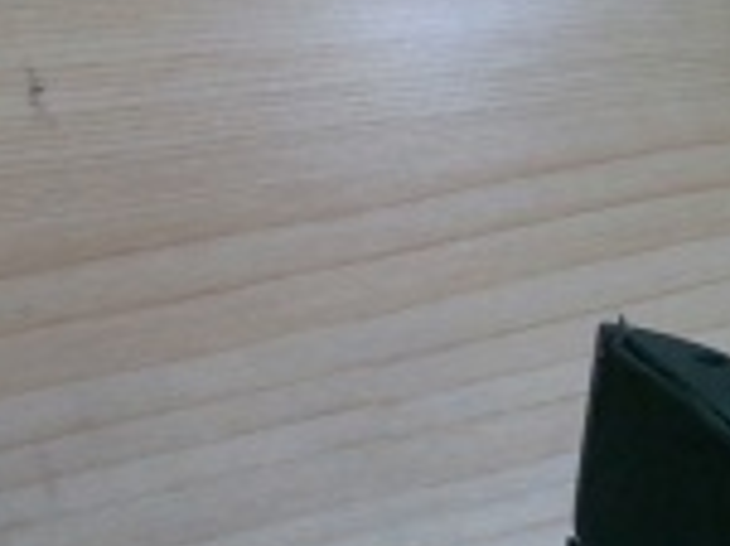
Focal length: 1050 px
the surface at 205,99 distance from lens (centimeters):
20.0
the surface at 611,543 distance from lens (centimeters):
10.1
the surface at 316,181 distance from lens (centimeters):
19.3
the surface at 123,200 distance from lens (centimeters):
18.0
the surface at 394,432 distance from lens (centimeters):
16.5
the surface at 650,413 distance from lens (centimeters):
9.5
